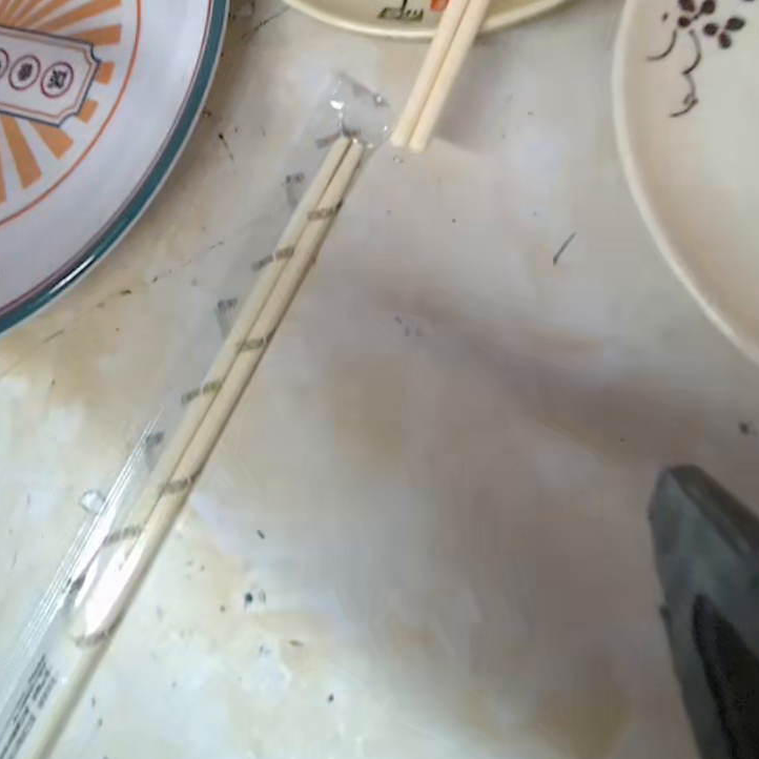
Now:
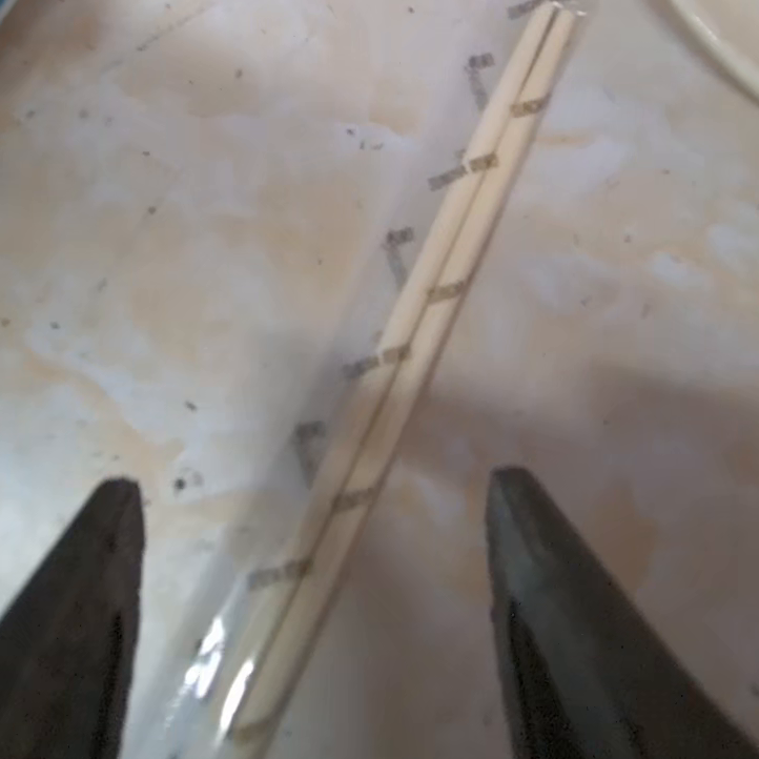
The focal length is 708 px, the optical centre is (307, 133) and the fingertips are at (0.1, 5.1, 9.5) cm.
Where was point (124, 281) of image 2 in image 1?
[216, 423]
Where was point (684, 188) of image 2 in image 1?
[674, 401]
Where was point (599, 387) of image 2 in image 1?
[592, 566]
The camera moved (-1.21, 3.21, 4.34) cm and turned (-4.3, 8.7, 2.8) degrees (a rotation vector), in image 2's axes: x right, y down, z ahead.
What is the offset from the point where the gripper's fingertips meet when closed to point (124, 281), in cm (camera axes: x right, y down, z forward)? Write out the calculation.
Match in image 1: (216, 423)
Lens distortion: small, but non-square pixels can throw off triangulation
Estimated depth ≈ 14.9 cm
Right of the camera ≈ -3.9 cm
Down from the camera ≈ 2.9 cm
From the fingertips = (right, down, depth) - fingertips = (-3.9, 2.9, 14.9) - (0.1, 5.1, 9.5) = (-4.0, -2.2, 5.4) cm
Between the fingers? no
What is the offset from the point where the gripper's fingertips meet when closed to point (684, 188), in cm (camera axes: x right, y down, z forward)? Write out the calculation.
Match in image 1: (674, 401)
Lens distortion: small
Corrected for the turn = (674, 401) rotated by (4.3, -8.7, -2.8) degrees = (550, 313)
Disparity in x = 550 - 684 = -134 px
Pixels from centre = 550 - 307 = 243 px
Depth = (focal length * move right - pixels from centre * move ahead) / disparity = (708 * (-1.21) - 243 * 4.34) / (-134) = (-856.68 - 1054.62) / (-134) = -1911.3 / (-134) = 14.3 cm
Right of the camera = (x - centre x) * depth / focal length = (684 - 307) * 14.3 / 708 = 7.6 cm
Down from the camera = (y - centre y) * depth / focal length = (188 - 133) * 14.3 / 708 = 1.1 cm
From the fingertips = (right, down, depth) - fingertips = (7.6, 1.1, 14.3) - (0.1, 5.1, 9.5) = (7.5, -4.0, 4.8) cm
Between the fingers? no
